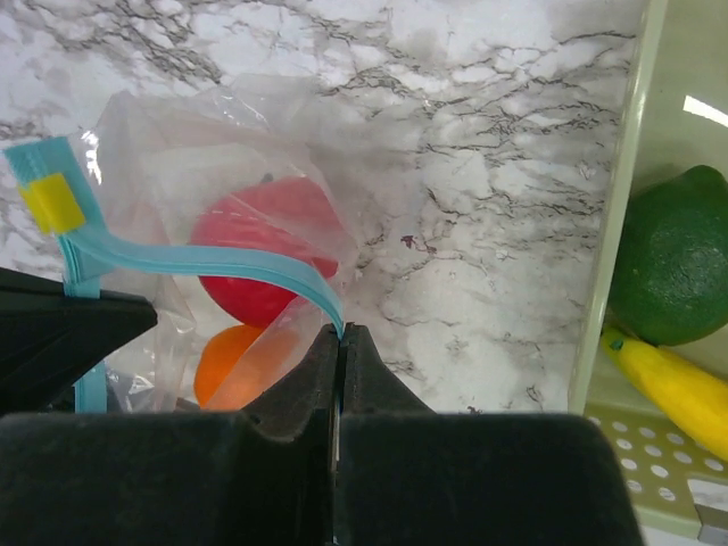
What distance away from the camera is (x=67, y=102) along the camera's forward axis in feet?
1.210

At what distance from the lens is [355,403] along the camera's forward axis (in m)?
0.081

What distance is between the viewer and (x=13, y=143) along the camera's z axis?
0.405 meters

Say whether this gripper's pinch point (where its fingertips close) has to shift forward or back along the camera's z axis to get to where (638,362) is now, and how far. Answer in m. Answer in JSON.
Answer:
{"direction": "forward", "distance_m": 0.076}

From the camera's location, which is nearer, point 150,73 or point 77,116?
point 150,73

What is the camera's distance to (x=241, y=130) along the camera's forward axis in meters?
0.314

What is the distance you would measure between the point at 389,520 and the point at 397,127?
0.919ft

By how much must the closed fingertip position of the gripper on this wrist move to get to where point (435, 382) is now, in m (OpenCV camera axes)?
(0.056, 0.060, 0.184)

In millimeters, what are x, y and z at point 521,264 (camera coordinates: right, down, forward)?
(99, -8, 285)

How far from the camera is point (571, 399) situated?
223mm

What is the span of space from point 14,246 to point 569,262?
0.517 m

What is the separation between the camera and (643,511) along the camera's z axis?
0.219 meters

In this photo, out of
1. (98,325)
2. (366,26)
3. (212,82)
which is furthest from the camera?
(212,82)

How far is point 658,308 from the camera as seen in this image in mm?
210

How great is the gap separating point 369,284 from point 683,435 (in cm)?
21.7

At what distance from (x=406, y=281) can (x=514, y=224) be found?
82mm

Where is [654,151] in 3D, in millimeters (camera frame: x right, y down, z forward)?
(156, -68, 240)

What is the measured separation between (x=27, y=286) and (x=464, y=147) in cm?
23.7

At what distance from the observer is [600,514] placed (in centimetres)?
2.8

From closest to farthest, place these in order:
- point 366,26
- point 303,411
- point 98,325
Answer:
point 303,411, point 98,325, point 366,26

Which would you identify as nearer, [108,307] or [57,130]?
[108,307]

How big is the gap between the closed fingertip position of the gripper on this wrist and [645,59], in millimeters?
149

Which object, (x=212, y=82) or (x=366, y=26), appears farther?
(x=212, y=82)

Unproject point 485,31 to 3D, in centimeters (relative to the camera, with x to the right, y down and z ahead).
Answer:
(6.7, -13.9, 25.1)

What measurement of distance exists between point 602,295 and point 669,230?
0.046 meters

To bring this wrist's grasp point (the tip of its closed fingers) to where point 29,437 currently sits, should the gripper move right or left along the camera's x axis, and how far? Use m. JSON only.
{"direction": "left", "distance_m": 0.019}

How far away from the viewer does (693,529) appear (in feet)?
0.699
